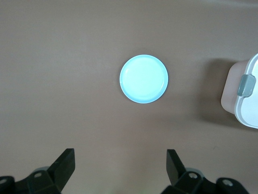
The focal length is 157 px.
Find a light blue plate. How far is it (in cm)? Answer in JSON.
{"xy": [144, 78], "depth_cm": 61.2}
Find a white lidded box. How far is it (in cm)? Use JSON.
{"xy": [246, 99], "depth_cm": 46.5}
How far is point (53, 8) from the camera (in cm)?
59.0
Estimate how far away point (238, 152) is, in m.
0.65
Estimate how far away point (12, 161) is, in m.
0.68
